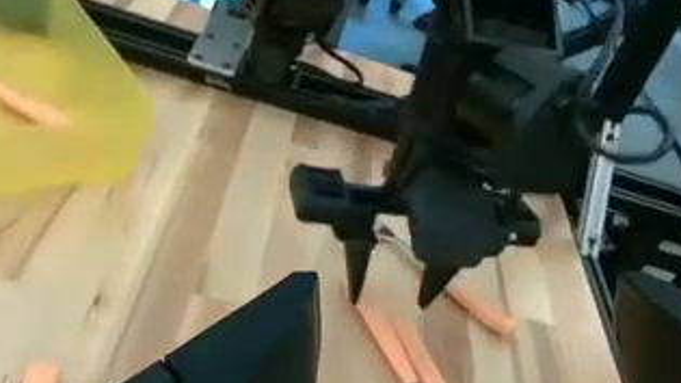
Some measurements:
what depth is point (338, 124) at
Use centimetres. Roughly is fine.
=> 77 cm
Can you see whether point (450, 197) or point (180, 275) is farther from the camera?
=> Point (180, 275)
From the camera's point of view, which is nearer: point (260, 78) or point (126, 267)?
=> Point (126, 267)
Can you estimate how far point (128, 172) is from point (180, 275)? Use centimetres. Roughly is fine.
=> 11 cm
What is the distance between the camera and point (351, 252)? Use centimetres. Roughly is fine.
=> 50 cm
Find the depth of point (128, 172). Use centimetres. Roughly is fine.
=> 59 cm
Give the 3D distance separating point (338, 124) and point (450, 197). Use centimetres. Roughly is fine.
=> 35 cm
